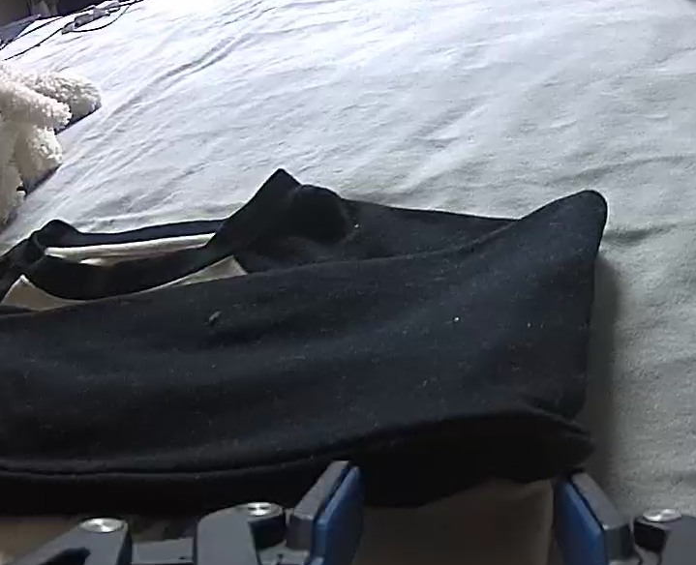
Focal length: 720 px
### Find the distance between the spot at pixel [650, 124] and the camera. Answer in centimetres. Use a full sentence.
Seen from the camera, the spot at pixel [650, 124] lies at a depth of 34.9 cm.

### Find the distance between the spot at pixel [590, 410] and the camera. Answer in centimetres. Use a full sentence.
Seen from the camera, the spot at pixel [590, 410] lies at a depth of 19.6 cm.

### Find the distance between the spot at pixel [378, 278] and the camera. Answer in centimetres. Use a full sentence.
Seen from the camera, the spot at pixel [378, 278] lies at a depth of 27.0 cm.

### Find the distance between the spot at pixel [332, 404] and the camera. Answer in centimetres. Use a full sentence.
Seen from the camera, the spot at pixel [332, 404] lies at a depth of 19.1 cm.

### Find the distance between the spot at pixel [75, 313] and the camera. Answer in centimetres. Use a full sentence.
Seen from the camera, the spot at pixel [75, 313] lies at a depth of 30.4 cm.

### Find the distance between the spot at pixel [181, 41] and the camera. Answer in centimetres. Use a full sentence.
Seen from the camera, the spot at pixel [181, 41] lies at a depth of 85.2 cm.

